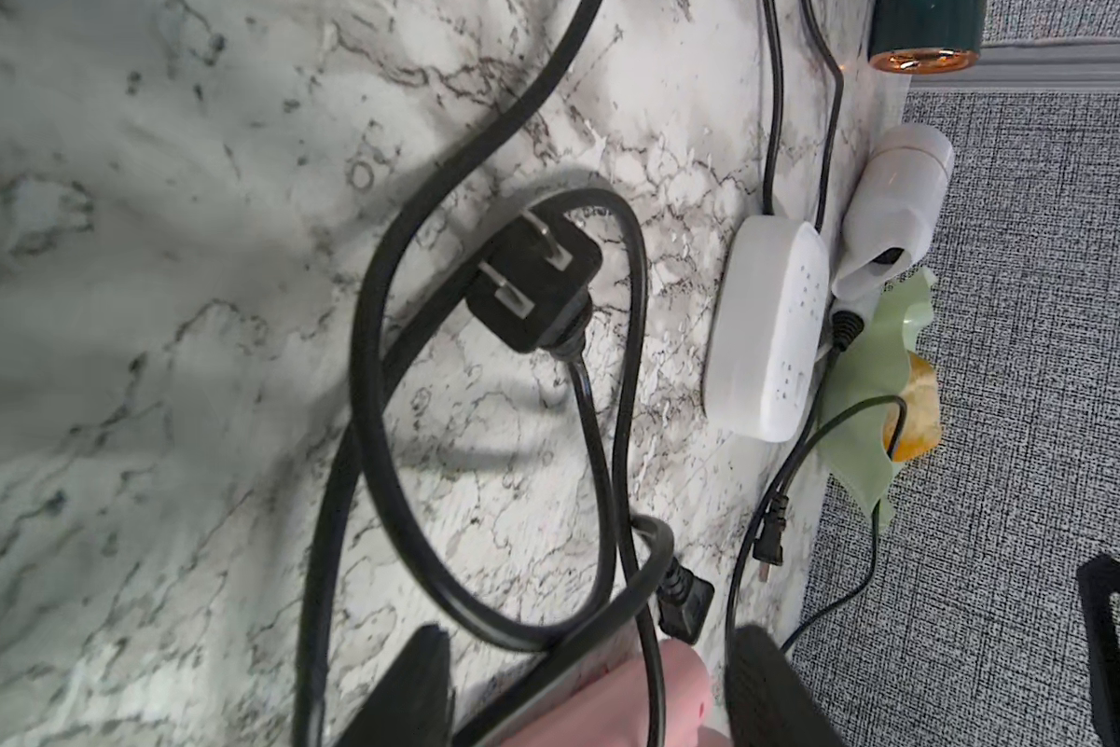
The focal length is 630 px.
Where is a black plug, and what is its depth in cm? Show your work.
Location: (538, 269)
Endpoints: (491, 329), (582, 229)
Span in the image = √((582 - 491)² + (329 - 229)²) = 135 px
True span ≈ 2.7 cm
Distance = focal length · true span / span in the image = 630 · 2.7 / 135 = 12.6 cm
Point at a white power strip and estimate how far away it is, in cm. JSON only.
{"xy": [775, 280], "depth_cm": 26.2}
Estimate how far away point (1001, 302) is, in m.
0.682
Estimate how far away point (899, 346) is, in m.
0.469
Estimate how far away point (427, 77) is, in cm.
11.9
